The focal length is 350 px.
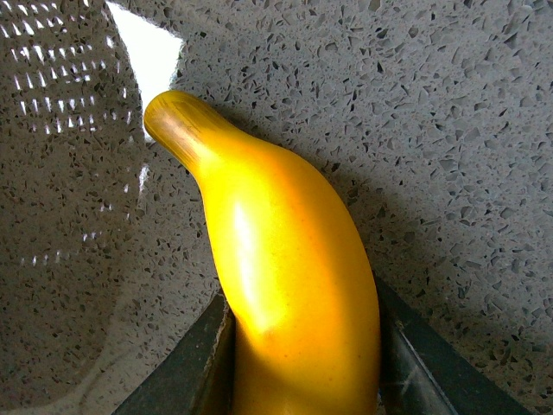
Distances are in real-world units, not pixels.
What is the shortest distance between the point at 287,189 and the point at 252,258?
17 mm

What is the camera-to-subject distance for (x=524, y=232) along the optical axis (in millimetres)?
89

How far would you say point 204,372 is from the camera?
6.4cm

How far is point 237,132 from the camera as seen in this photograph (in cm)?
9.2

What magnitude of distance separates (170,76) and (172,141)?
1.04 inches

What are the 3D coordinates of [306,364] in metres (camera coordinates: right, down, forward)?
(0.006, 0.030, 0.068)

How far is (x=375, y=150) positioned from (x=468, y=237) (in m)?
0.04

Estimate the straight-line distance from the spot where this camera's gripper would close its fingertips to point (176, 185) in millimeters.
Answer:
53

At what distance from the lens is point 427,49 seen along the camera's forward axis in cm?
8.7

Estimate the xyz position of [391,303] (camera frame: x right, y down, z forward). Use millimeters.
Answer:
(29, 23, 86)

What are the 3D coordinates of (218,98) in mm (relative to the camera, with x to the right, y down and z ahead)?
(-18, -34, 105)

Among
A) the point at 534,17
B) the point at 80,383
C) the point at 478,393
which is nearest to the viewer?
the point at 478,393

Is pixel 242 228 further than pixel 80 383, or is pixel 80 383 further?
pixel 80 383

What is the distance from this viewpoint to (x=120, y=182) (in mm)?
120

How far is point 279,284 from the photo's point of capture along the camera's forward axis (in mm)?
72

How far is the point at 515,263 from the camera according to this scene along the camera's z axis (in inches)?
3.58

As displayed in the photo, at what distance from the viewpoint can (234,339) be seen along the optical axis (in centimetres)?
8.4

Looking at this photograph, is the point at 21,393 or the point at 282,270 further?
the point at 21,393

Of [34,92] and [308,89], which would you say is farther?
[34,92]

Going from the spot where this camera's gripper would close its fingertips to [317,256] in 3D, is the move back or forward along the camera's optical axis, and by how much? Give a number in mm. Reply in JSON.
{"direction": "back", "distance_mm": 28}

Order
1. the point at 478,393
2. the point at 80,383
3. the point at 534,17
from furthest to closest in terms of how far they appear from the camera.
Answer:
1. the point at 80,383
2. the point at 534,17
3. the point at 478,393

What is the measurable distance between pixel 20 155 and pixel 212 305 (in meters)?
0.10

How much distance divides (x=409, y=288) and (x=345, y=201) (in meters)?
0.03

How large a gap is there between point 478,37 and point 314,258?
0.224ft

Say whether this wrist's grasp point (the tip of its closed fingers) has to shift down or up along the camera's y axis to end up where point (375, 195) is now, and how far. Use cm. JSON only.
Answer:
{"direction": "up", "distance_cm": 2.7}

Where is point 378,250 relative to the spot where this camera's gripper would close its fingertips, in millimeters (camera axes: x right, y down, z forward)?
(22, -11, 0)

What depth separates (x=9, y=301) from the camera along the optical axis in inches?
5.74
